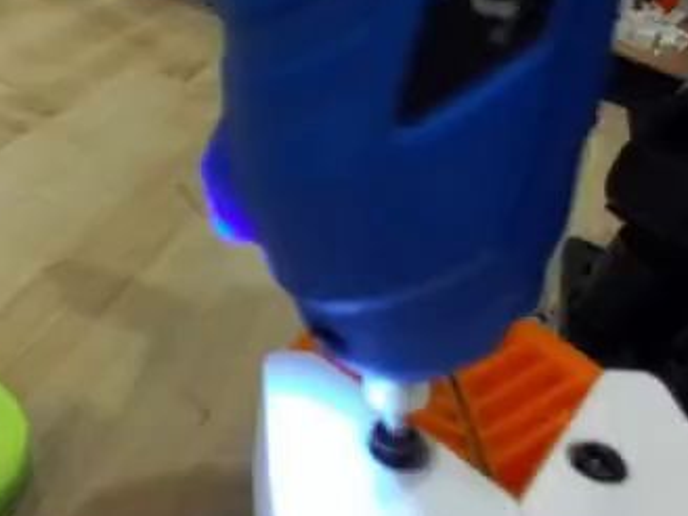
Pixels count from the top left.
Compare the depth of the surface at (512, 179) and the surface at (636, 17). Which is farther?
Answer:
surface at (636, 17)
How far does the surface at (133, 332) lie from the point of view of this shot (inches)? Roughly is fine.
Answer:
15
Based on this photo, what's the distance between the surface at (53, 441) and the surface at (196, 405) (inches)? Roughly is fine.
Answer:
3
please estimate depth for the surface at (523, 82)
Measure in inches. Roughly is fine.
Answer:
4
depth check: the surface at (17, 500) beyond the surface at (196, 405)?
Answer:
No
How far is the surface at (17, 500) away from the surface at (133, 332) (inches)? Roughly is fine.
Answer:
5
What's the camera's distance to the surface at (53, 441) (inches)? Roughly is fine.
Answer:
13
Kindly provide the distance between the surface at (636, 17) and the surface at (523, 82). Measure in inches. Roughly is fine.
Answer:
79
